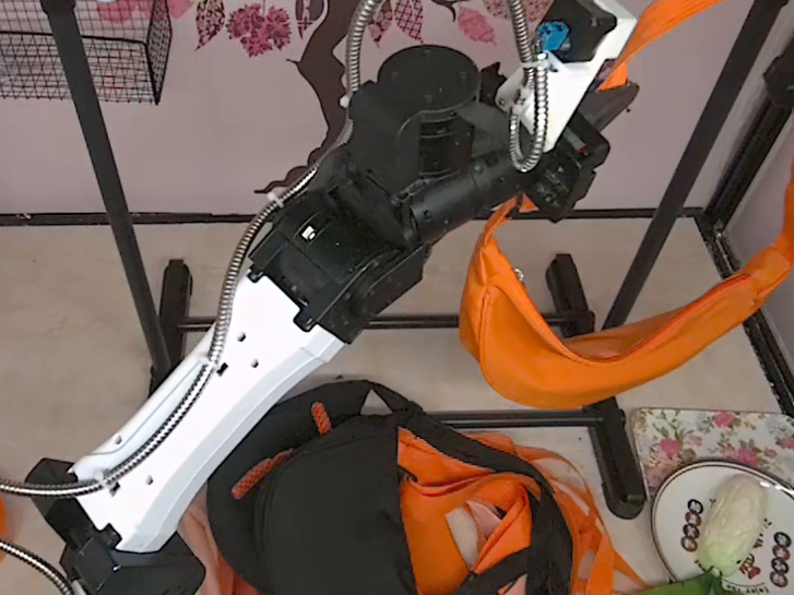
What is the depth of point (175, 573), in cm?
50.7
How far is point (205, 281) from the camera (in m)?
1.161
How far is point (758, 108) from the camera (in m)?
1.129
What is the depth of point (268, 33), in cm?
104.4
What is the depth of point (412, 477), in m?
0.882
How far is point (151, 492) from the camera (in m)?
0.463
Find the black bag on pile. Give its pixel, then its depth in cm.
(416, 556), 86.5 cm
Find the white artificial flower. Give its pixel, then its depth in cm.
(732, 525), 86.6 cm
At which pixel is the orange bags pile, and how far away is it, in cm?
(356, 560), 77.4 cm
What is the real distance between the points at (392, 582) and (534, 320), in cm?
30.0
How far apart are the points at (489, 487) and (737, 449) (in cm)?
32.5
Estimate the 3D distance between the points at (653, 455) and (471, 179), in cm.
63.2
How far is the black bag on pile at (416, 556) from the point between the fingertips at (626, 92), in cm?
53.7
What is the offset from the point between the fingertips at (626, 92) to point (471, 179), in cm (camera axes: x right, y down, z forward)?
-12.4, 7.2, -7.0
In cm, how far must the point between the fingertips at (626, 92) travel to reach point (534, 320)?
19.3
